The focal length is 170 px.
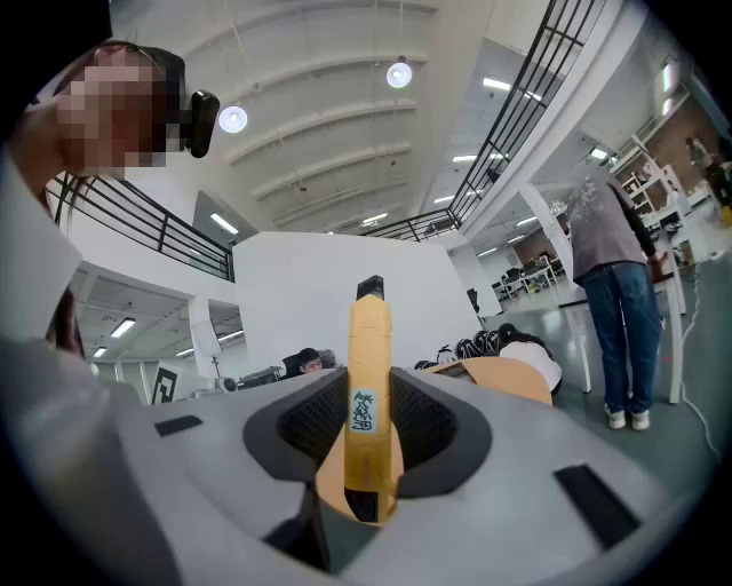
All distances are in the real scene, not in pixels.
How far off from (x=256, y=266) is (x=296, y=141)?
413.1 centimetres

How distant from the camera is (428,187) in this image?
631.2 centimetres

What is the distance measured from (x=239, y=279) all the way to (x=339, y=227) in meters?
6.122

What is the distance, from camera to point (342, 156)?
515.7 centimetres

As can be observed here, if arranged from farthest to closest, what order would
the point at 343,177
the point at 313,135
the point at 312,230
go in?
1. the point at 312,230
2. the point at 343,177
3. the point at 313,135

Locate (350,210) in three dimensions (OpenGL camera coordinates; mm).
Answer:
(-849, 3760, -7881)

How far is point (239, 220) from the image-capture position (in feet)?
16.172

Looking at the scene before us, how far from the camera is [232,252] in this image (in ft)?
11.748

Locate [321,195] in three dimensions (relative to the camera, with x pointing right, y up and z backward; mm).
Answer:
(-1922, 3868, -6564)

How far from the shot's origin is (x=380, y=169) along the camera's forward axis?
6.114 m

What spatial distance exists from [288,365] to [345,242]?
8.052 feet

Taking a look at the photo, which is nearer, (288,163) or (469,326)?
(469,326)

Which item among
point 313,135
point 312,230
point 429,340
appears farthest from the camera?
point 312,230

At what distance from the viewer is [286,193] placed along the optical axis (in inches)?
231.54

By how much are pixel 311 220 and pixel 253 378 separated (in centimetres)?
734.6

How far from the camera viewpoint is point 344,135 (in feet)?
14.591

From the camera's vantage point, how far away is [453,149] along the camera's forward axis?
482.1 centimetres

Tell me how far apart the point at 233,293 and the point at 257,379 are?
2182mm

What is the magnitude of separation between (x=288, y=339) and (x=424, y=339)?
2397mm

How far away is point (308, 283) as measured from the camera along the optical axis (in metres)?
3.114

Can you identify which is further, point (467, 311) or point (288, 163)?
point (288, 163)

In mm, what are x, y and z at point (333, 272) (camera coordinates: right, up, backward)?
(-638, 278, -3120)
